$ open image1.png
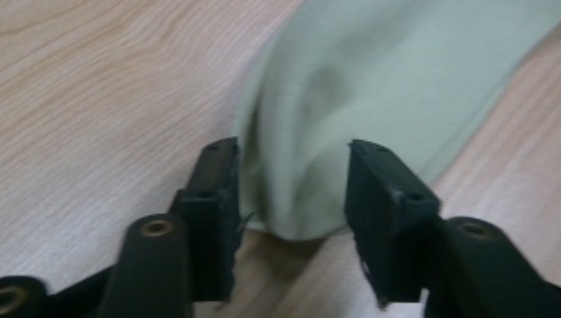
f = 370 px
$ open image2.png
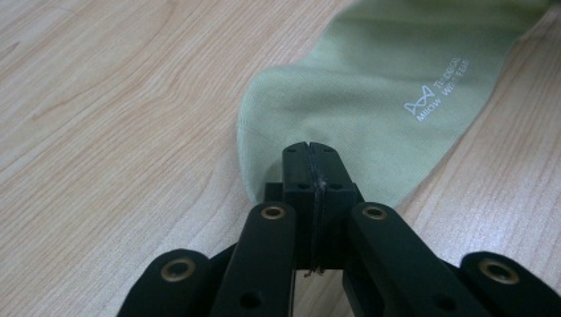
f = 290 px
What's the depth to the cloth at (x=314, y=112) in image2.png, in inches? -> 4.3 in
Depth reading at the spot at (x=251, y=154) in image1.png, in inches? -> 4.2 in
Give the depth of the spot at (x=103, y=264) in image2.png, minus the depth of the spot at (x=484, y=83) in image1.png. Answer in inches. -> -1.2 in
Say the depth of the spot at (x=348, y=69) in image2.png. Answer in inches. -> 4.7 in
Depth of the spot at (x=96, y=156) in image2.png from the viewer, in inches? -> 5.1 in
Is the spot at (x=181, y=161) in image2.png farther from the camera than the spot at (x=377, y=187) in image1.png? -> Yes
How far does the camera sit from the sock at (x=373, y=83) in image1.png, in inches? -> 4.6 in
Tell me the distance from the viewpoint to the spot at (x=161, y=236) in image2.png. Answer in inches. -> 4.4 in
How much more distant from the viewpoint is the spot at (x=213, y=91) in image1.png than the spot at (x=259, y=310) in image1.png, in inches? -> 0.9 in
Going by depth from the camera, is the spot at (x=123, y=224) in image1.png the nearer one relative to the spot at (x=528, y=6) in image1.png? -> Yes
